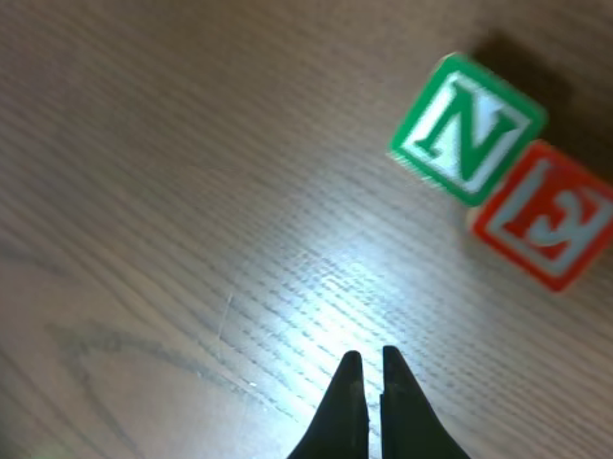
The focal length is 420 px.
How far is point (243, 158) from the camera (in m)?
0.156
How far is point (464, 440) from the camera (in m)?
0.156
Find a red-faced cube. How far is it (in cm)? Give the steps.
Location: (555, 215)
Edge pixels: (504, 183), (600, 250)
Apparent span = sqrt((600 - 504)^2 + (250 - 183)^2) = 117 px
Real span: about 2.9 cm
Depth = focal length * real span / apparent span = 420 * 2.9 / 117 = 10.4 cm
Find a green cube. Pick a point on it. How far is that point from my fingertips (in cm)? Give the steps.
Where the fingertips would meet: at (358, 385), depth: about 9.5 cm
Green cube: at (469, 129), depth: about 10.7 cm
Ahead = object depth - fingertip depth = 10.7 - 9.5 = 1.2 cm
Right of the fingertips: about 2.8 cm
Down from the fingertips: about -6.1 cm
Straight-line distance = sqrt(ahead^2 + right^2 + down^2) = sqrt(1.2^2 + 2.8^2 + (-6.1)^2) = 6.8 cm
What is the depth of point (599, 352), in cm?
13.8
